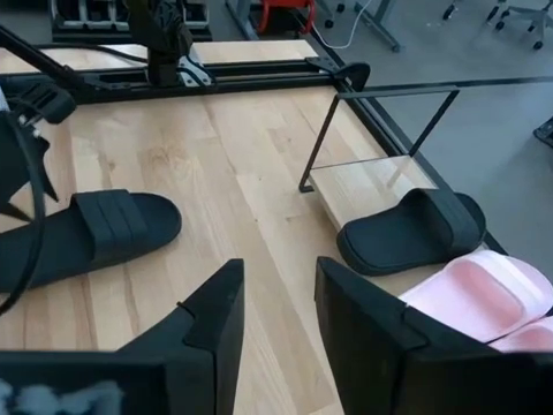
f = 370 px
### Would a 20 centimeters slot accommodate the matte black slide sandal at 429,231 widthwise? Answer yes or no.
Yes

### What's the distance between the strap at 108,209 and the matte black slide sandal at 429,231 (centimeters)?
About 40.6 centimeters

### How far into the scene is the strap at 108,209, counting from the camera (centimeters)?
About 45.4 centimeters

